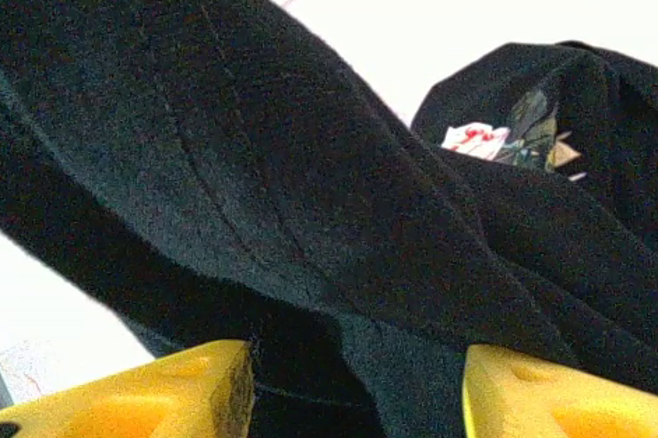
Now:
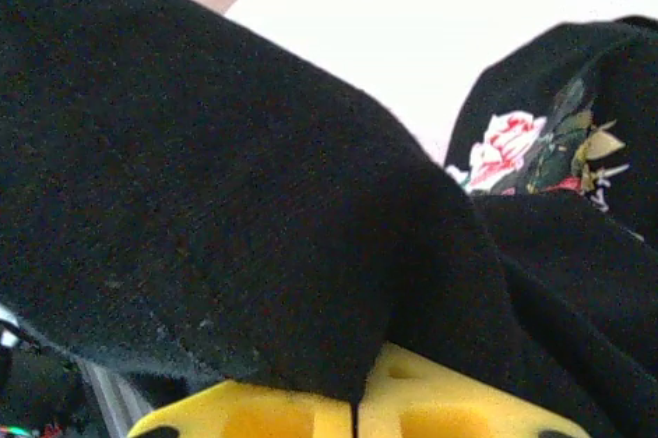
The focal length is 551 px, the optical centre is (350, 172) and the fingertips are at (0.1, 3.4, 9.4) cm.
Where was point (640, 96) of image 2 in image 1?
[591, 110]
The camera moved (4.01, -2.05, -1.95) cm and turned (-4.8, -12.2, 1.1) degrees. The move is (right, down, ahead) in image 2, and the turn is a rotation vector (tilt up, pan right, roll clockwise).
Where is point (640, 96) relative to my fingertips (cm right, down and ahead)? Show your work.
Same point in image 1: (591, 110)
Lens distortion: small
Corrected for the turn = (591, 110) rotated by (4.8, 12.2, -1.1) degrees = (751, 45)
Parallax in x = 751 - 640 = 111 px
Pixels from centre = 751 - 350 = 401 px
Depth = (focal length * move right - pixels from centre * move ahead) / parallax = (551 * 4.01 - 401 * (-1.95)) / 111 = (2209.51 - (-781.95)) / 111 = 2991.46 / 111 = 27.0 cm
Right of the camera ~ 14.4 cm
Down from the camera ~ -3.8 cm
From the fingertips = (right, down, depth) - fingertips = (14.4, -3.8, 27.0) - (0.1, 3.4, 9.4) = (14.3, -7.2, 17.6) cm
Between the fingers? no
